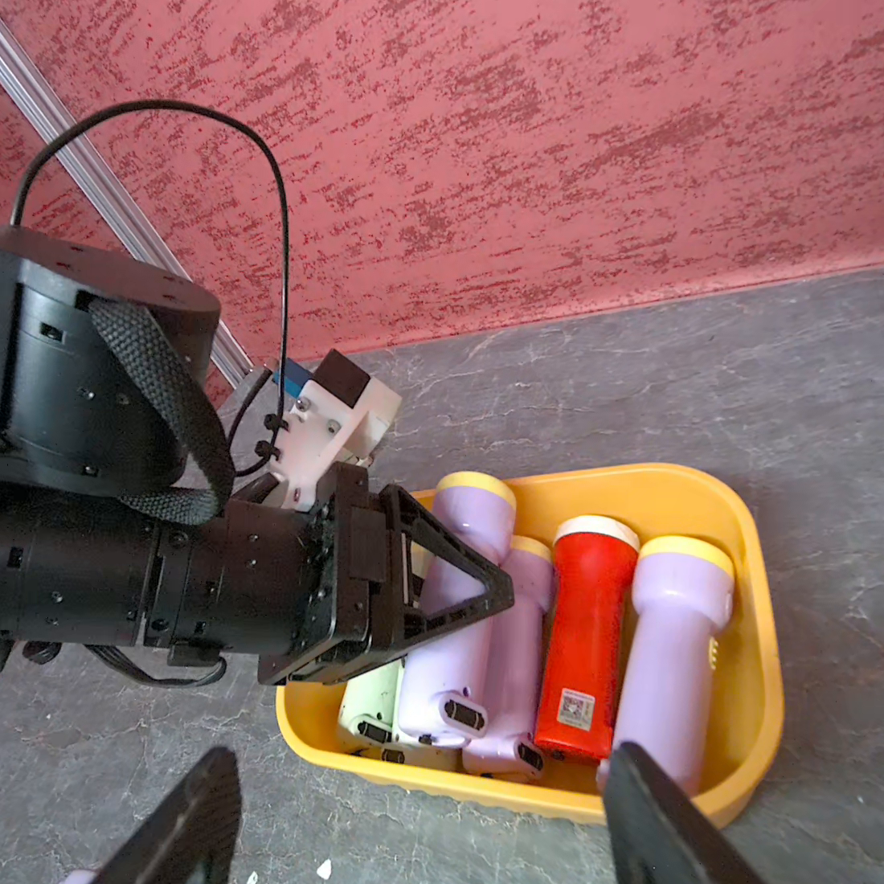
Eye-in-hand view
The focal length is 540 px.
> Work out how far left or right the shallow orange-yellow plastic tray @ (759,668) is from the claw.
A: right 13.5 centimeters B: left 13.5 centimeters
A
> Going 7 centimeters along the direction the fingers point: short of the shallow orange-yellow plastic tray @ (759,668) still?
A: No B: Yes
B
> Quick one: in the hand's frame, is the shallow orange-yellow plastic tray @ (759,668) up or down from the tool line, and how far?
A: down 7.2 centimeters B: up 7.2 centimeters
A
